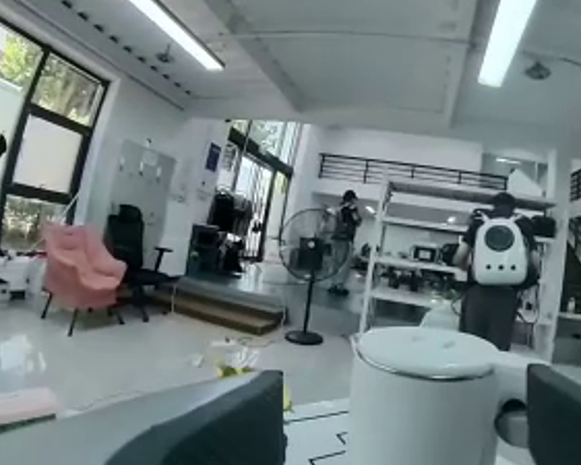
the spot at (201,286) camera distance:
4.01 metres.
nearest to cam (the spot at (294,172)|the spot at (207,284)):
The spot at (207,284).
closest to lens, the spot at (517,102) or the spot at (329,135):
The spot at (517,102).
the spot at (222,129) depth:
5.30 metres.
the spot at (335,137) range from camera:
5.02 metres.
